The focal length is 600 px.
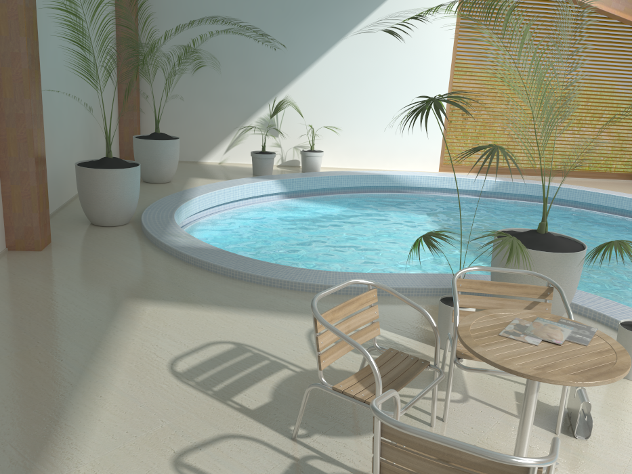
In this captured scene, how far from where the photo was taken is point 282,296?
481 centimetres

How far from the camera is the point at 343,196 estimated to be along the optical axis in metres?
9.91

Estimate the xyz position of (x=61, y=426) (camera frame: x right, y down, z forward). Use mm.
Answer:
(-1256, 937, 2974)

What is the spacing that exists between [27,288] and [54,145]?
2.65 meters

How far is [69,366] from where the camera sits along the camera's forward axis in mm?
3542

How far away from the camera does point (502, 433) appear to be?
314 cm

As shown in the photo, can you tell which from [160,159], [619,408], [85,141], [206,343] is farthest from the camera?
[160,159]

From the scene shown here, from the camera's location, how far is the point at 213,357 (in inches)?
148

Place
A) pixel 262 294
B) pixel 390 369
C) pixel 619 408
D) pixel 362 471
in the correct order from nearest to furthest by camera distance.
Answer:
pixel 362 471 < pixel 390 369 < pixel 619 408 < pixel 262 294

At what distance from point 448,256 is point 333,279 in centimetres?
246

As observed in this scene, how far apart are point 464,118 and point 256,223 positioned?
12.4 meters

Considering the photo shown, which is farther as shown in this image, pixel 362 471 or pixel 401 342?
pixel 401 342

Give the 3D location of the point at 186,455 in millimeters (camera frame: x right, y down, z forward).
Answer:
(-605, 1022, 2817)

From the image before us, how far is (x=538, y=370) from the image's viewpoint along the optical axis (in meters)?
2.30

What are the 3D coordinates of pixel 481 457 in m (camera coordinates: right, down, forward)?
(0.49, 0.65, 1.76)

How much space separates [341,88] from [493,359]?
880cm

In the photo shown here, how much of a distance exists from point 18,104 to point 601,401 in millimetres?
4979

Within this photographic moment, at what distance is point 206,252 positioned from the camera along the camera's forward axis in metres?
5.53

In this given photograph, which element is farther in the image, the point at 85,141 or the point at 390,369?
the point at 85,141

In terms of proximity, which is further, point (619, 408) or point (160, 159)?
point (160, 159)

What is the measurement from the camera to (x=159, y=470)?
2.70m

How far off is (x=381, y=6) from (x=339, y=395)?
8.92m

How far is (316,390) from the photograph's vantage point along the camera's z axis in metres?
3.45
